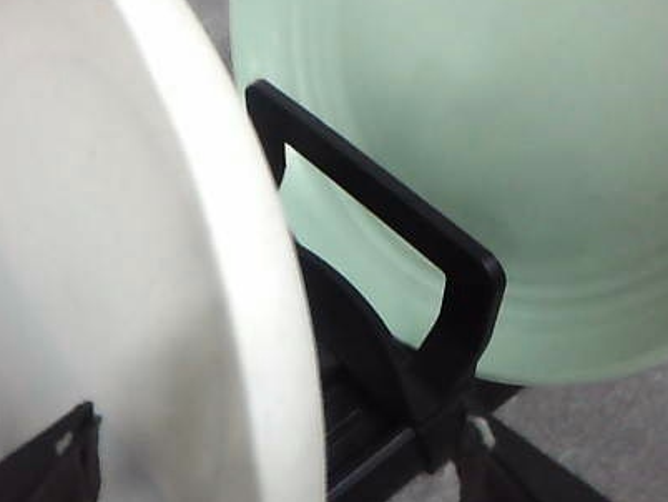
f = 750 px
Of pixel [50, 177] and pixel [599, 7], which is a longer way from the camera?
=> pixel [599, 7]
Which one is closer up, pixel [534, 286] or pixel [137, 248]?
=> pixel [137, 248]
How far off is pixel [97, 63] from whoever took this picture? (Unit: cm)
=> 12.4 cm
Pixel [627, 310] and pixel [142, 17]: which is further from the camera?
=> pixel [627, 310]
